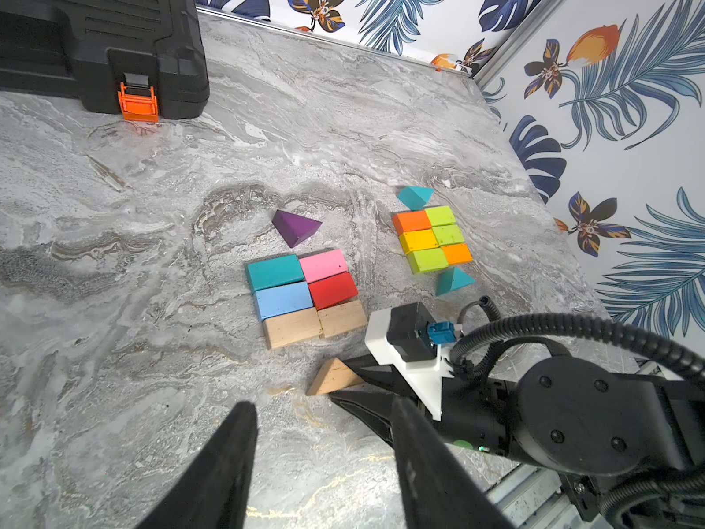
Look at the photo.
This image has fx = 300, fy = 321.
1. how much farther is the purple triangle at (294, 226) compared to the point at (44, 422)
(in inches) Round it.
6 inches
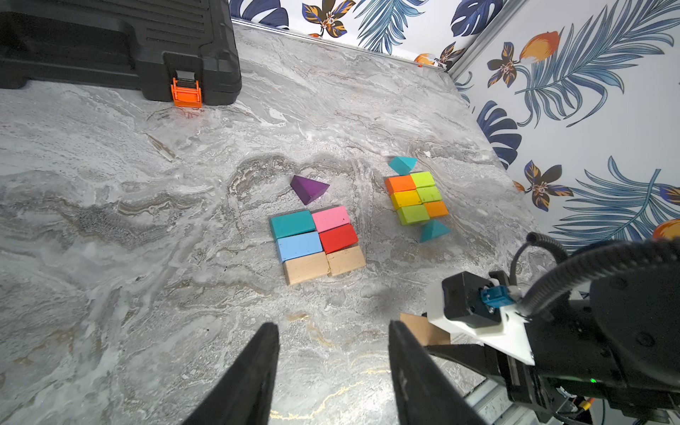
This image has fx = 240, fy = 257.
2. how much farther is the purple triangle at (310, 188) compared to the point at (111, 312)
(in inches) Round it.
5 inches
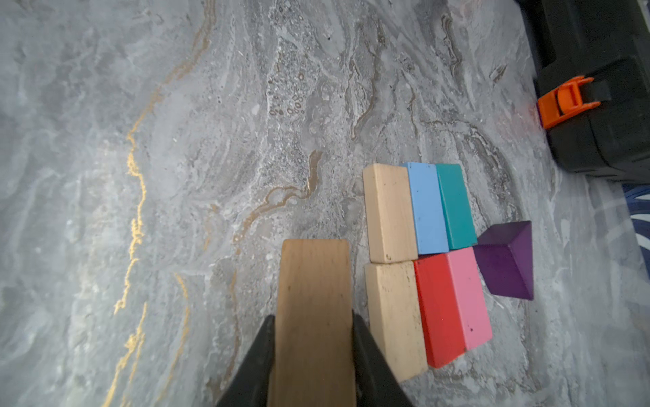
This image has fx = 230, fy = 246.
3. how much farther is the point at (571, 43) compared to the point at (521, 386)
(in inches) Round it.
3 inches
